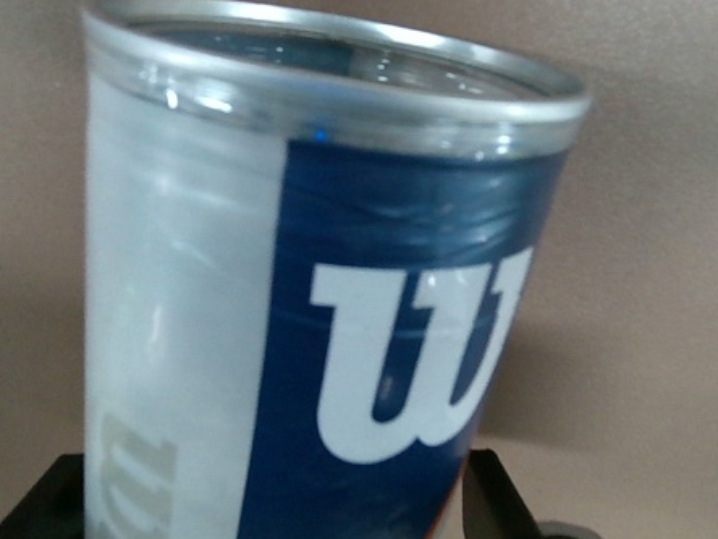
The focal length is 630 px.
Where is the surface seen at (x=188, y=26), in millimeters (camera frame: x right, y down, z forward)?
(-34, -49, 121)

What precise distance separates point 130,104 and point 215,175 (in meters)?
0.02

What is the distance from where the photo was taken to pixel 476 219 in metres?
0.11

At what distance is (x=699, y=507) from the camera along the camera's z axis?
6.78 inches

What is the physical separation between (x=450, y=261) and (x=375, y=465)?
0.04m

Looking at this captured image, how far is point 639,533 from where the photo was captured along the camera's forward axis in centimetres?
17.8

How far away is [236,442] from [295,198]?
0.04 metres

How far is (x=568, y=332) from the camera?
15.3cm

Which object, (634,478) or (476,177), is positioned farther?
(634,478)

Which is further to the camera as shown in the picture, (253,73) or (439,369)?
(439,369)

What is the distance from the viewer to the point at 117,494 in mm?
113

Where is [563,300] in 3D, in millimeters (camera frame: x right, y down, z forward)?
(47, 7, 149)

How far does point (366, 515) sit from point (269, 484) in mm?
21

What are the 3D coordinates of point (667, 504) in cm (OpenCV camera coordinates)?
(8.1, 6.2, 17.3)

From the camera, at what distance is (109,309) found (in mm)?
107

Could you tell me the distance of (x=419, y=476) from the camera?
122 millimetres

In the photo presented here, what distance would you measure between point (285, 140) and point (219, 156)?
10mm

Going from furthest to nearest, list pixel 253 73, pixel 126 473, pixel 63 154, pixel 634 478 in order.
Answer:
pixel 634 478
pixel 63 154
pixel 126 473
pixel 253 73

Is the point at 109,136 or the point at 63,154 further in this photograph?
the point at 63,154

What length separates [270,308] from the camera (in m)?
0.10

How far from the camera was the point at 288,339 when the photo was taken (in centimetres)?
10.0

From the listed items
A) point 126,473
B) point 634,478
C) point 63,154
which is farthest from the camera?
point 634,478

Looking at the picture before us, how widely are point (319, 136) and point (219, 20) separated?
0.05m
